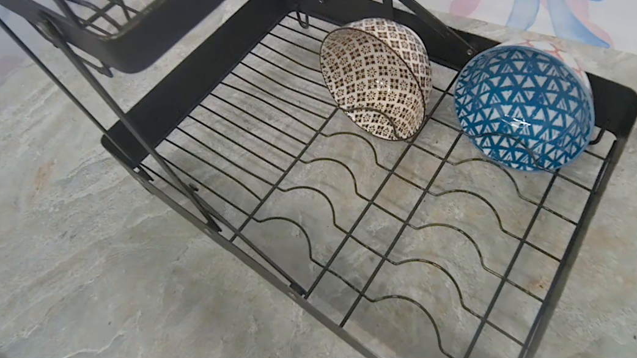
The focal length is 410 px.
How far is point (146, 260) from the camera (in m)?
0.40
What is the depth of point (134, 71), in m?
0.17
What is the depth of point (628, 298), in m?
0.32
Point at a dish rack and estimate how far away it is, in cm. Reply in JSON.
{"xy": [421, 245], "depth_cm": 36.2}
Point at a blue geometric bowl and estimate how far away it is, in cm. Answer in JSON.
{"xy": [523, 98], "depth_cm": 34.5}
